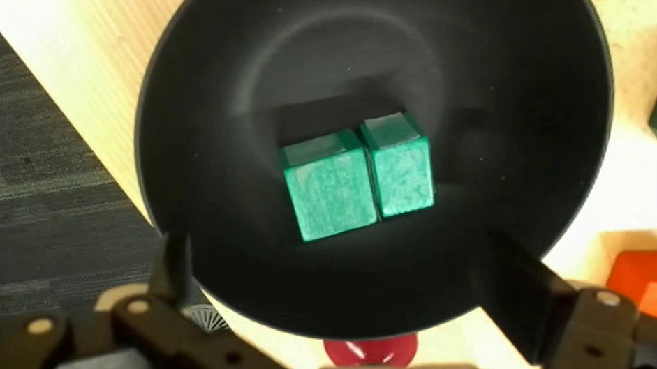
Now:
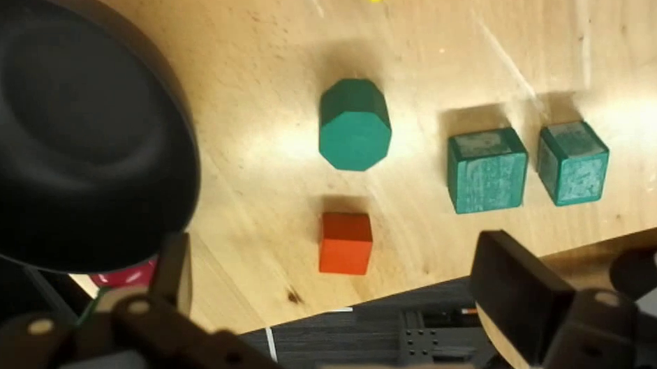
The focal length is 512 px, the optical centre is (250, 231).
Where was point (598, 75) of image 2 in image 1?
out of view
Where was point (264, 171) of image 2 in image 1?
hidden
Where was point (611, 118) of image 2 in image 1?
out of view
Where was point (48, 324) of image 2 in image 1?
on the gripper
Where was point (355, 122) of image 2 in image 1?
out of view
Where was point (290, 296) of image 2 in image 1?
hidden
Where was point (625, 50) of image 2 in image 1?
out of view
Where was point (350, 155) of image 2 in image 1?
out of view
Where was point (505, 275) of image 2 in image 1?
on the gripper
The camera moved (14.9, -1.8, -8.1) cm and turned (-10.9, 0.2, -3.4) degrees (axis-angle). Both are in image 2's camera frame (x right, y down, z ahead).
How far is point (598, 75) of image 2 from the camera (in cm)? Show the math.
Same point in image 1: out of view, so can't triangulate
Estimated depth ≈ 28.9 cm
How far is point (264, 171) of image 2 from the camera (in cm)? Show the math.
Same point in image 1: hidden, so can't triangulate
Estimated depth ≈ 35.2 cm
